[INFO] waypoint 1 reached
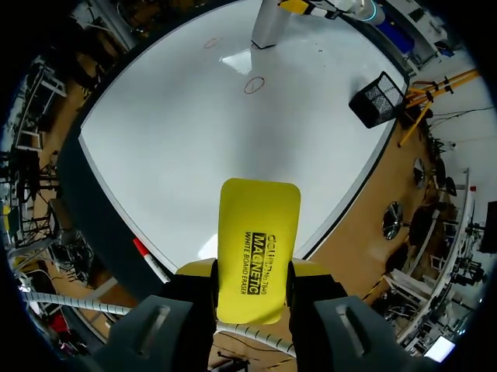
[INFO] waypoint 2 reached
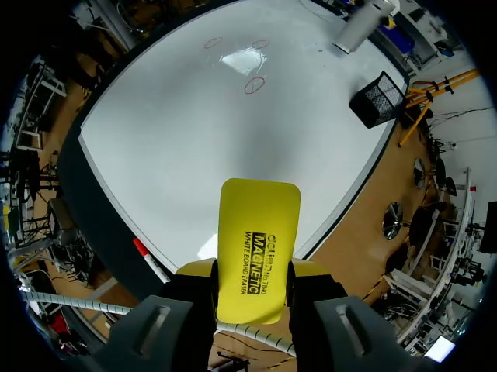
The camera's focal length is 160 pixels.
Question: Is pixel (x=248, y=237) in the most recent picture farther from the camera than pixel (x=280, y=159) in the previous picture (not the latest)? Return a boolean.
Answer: false

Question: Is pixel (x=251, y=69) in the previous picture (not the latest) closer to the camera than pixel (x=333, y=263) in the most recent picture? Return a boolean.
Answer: true

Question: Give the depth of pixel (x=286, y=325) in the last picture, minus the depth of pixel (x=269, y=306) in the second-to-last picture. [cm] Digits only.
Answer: 98.0

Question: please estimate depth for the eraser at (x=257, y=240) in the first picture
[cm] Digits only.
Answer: 10.6

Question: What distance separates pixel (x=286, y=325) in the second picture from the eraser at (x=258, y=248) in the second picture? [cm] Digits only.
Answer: 158.3

